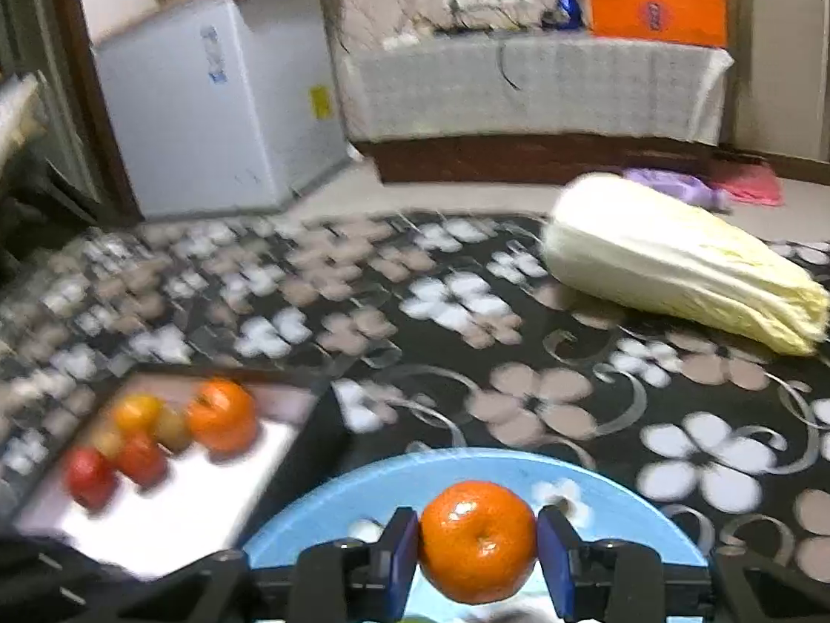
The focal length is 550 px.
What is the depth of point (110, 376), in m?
0.399
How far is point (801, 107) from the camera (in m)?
1.576
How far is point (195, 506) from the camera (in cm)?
28.1
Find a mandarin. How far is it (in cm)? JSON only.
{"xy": [477, 551], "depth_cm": 13.2}
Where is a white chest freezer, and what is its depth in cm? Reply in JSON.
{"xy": [220, 84], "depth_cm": 154.5}
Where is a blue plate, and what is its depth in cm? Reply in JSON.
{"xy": [316, 523], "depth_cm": 23.6}
